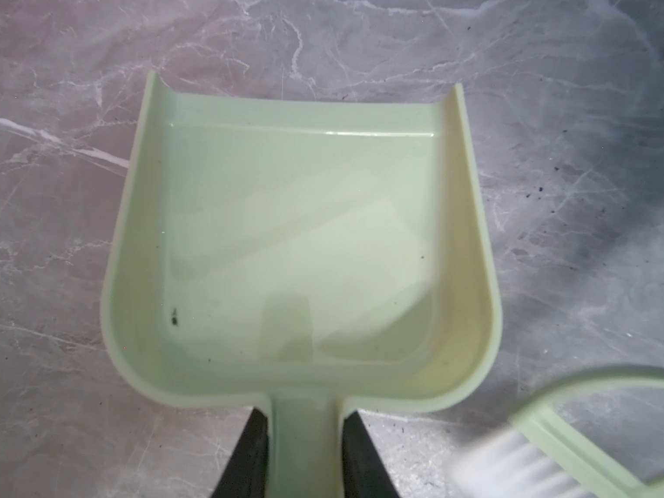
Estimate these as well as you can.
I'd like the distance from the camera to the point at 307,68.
7.3 inches
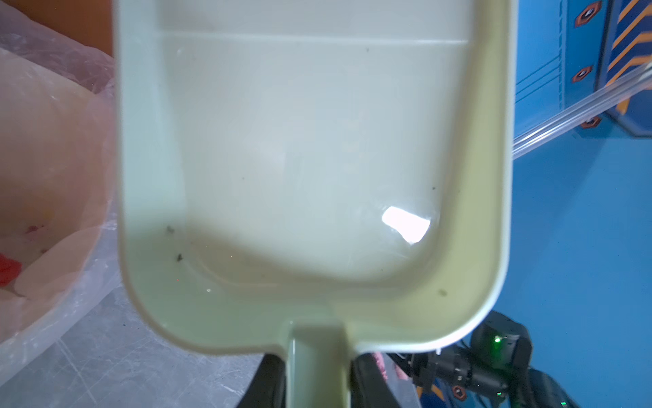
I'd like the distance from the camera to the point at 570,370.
24.2 inches
